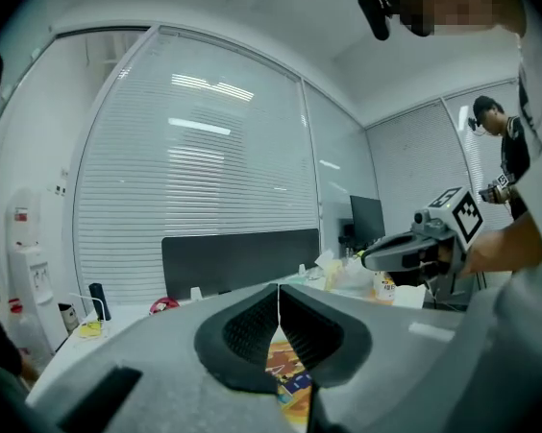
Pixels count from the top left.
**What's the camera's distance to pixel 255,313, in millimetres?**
The camera is 73 mm from pixel 255,313.

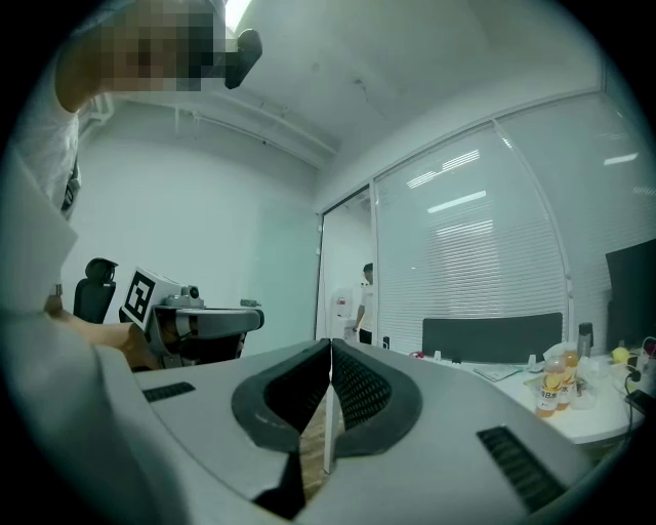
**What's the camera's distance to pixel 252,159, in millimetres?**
The camera is 1822 mm from pixel 252,159.

